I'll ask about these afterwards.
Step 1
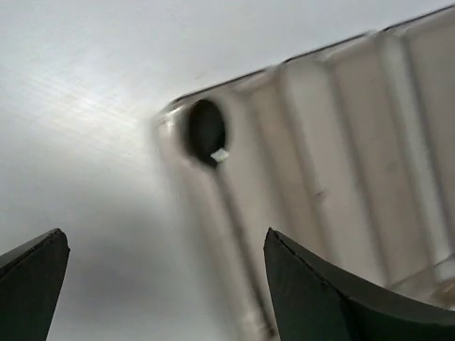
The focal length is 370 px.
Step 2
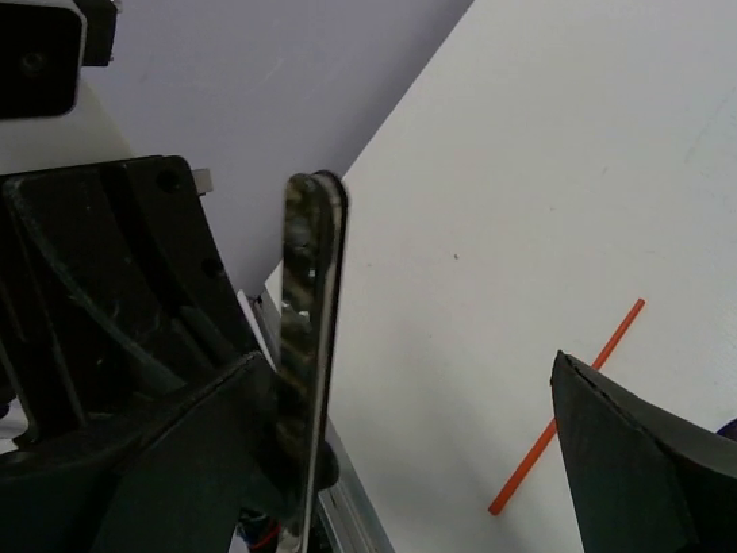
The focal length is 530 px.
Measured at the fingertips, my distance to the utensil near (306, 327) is 36 millimetres.
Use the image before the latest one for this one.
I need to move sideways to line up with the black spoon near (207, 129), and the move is 26 millimetres to the right.
